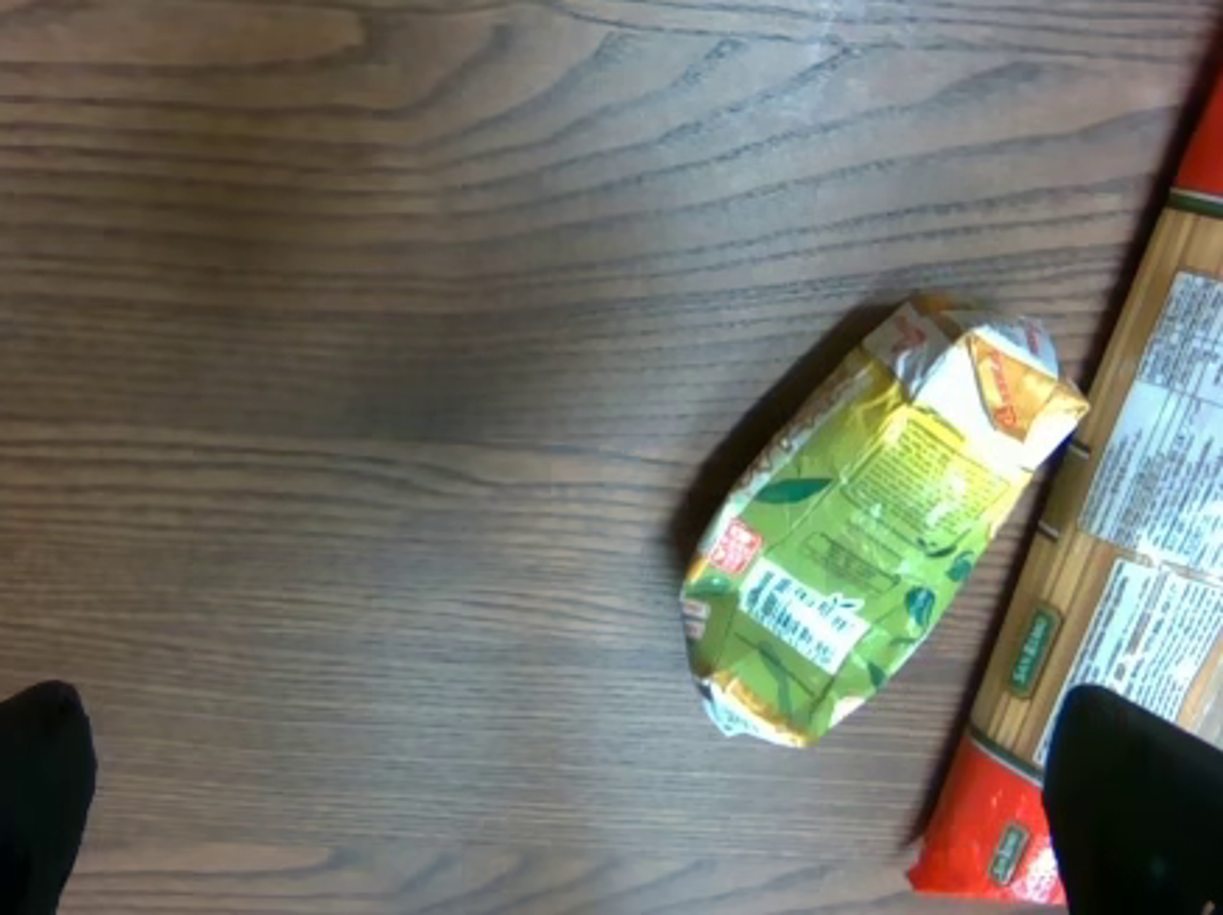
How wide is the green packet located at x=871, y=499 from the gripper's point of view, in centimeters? 6.5 centimeters
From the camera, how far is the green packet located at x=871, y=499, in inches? 9.6 inches
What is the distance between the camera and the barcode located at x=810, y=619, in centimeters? 26.6 centimeters
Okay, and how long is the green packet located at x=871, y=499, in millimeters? 136 millimeters
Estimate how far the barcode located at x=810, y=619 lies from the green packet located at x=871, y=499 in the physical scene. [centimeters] 4.4 centimeters
